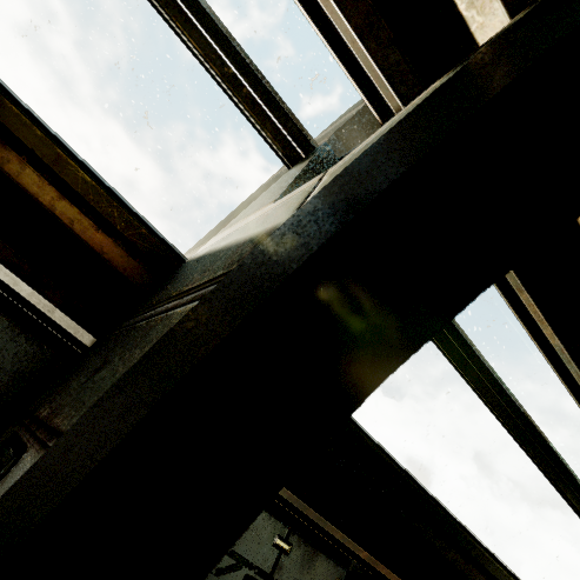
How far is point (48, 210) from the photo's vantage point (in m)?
1.47

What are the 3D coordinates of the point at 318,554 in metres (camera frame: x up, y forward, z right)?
(-1.48, 2.25, 0.17)

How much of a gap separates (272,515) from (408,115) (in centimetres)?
210

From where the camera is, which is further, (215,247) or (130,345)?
(215,247)

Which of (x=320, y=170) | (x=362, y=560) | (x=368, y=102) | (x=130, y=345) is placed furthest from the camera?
(x=362, y=560)

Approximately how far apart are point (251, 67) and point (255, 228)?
67 centimetres

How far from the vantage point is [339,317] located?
0.63 m

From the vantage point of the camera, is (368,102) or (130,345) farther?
(368,102)

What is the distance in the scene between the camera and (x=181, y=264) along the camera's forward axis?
1.60 meters

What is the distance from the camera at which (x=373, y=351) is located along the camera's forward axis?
26.0 inches

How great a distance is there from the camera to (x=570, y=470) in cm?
224

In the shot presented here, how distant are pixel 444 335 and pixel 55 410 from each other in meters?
1.61

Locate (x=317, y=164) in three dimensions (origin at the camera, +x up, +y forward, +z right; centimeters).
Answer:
(46, 133, 10)

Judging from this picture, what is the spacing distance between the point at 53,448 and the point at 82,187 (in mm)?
1031

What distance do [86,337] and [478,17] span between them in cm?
181

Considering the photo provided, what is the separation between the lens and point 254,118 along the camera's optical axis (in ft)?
4.62

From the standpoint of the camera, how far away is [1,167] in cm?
140

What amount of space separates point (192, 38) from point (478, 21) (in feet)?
3.09

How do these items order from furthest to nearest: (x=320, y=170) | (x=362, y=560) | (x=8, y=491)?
(x=362, y=560) > (x=320, y=170) > (x=8, y=491)

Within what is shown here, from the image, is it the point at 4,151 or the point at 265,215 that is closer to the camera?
the point at 265,215

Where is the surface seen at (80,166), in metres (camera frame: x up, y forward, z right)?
(0.47, 1.42, -0.79)

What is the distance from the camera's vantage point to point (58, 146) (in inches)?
54.6

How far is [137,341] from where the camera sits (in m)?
1.03
